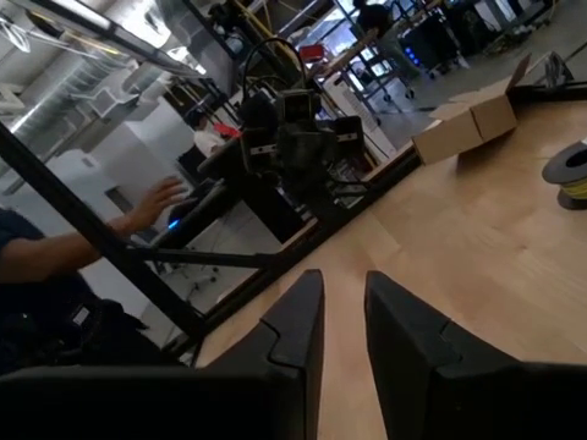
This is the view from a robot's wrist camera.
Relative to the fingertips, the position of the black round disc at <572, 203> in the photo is higher.
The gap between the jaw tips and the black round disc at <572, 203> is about 35.5 centimeters.
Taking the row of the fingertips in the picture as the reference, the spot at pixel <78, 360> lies below it.
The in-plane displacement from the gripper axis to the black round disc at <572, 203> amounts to 24.2 centimeters to the right and 5.7 centimeters down.
